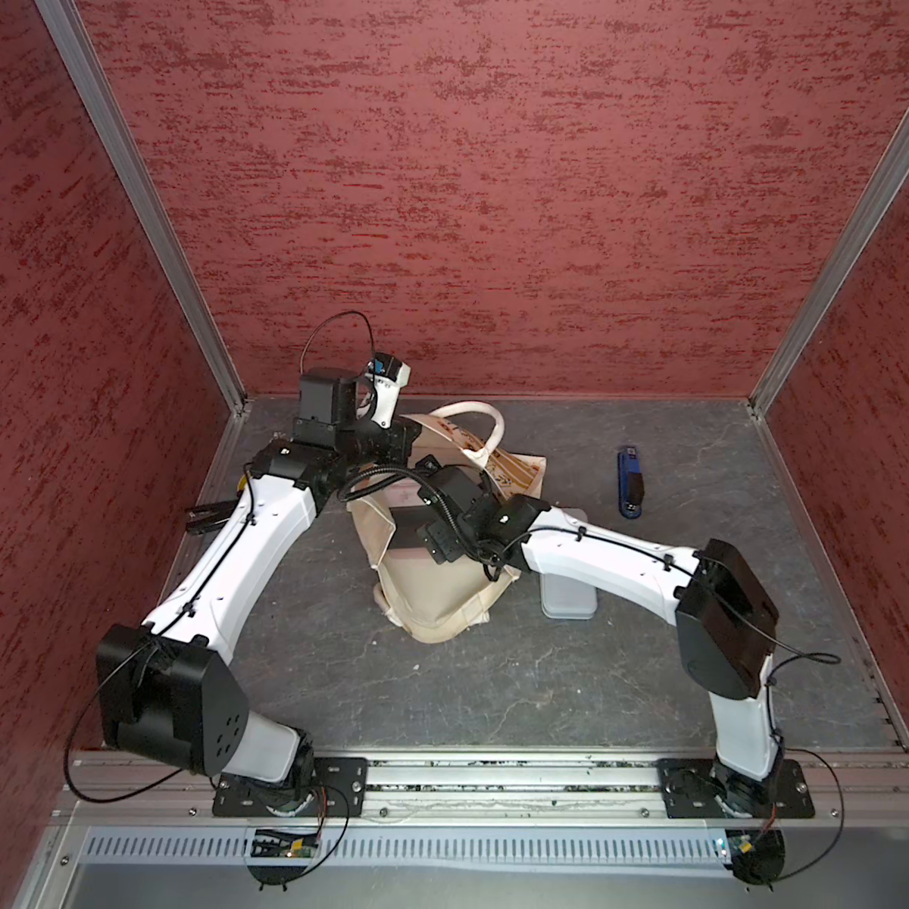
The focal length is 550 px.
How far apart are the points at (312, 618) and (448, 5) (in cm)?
90.9
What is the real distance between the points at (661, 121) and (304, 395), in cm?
66.8
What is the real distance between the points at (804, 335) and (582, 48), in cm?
71.0
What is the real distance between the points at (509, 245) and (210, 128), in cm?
49.8
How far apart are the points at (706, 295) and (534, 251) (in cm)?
35.3
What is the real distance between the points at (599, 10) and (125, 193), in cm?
75.7
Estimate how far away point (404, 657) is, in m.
0.87
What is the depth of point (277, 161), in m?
0.86
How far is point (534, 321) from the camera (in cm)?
109.3
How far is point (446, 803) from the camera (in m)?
0.75
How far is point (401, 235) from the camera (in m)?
0.96
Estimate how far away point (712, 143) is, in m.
0.84
